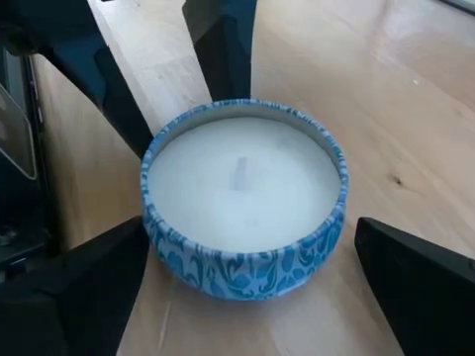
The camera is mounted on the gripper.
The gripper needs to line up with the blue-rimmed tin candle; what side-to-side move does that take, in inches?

left 0.2

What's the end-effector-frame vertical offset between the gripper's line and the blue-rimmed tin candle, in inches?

up 0.8

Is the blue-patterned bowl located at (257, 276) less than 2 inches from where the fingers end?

Yes.

